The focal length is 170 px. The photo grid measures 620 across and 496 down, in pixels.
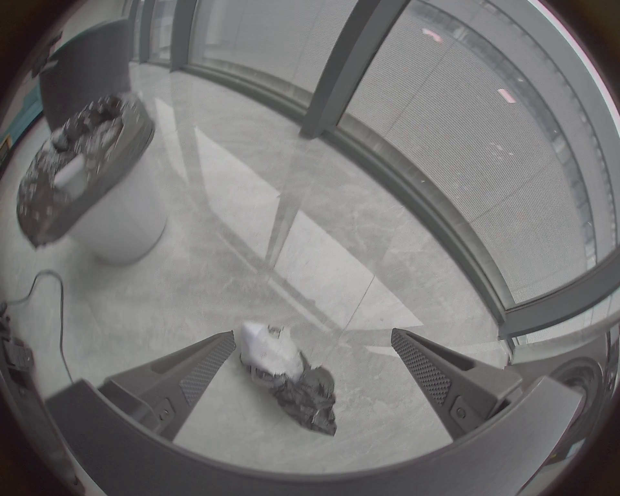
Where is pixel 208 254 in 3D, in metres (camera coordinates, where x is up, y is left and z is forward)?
(-0.013, 0.201, 0.303)

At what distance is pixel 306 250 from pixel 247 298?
0.538 feet

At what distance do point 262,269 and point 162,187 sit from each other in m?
0.334

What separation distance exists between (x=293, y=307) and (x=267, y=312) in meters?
0.051

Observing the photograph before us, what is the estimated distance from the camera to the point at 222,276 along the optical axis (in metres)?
0.296

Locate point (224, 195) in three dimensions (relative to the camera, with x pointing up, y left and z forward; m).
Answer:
(0.128, 0.208, 0.371)

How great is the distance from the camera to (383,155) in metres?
0.594

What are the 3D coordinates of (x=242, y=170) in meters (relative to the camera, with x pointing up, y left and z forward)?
(0.218, 0.187, 0.424)

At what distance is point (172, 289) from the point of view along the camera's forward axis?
250 mm

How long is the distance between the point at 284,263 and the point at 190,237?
0.684ft

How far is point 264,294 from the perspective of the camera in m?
0.307

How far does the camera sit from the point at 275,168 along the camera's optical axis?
467mm

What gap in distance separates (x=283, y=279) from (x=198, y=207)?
25.7 cm

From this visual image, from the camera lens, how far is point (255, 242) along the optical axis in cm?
34.9

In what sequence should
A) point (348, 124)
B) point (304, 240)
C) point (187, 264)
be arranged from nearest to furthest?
1. point (187, 264)
2. point (304, 240)
3. point (348, 124)

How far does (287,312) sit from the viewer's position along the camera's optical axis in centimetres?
30.4

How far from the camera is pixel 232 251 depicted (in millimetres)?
323

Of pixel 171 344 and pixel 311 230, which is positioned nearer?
pixel 171 344

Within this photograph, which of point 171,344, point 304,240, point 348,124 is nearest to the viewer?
point 171,344

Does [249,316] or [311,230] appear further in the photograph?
[311,230]

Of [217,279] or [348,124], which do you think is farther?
[348,124]

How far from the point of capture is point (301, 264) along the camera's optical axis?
0.358 m

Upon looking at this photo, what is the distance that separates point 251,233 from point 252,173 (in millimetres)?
192
